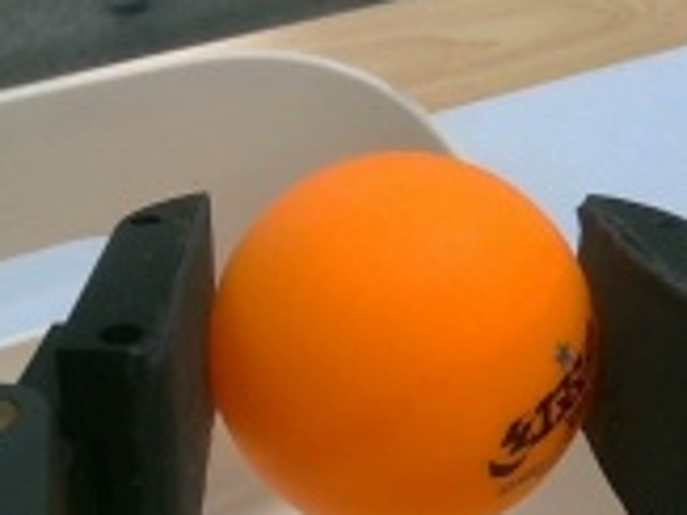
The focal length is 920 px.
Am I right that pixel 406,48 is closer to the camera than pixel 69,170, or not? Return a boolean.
false
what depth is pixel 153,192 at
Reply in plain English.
It's roughly 18.1cm from the lens.
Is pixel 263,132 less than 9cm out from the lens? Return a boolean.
false
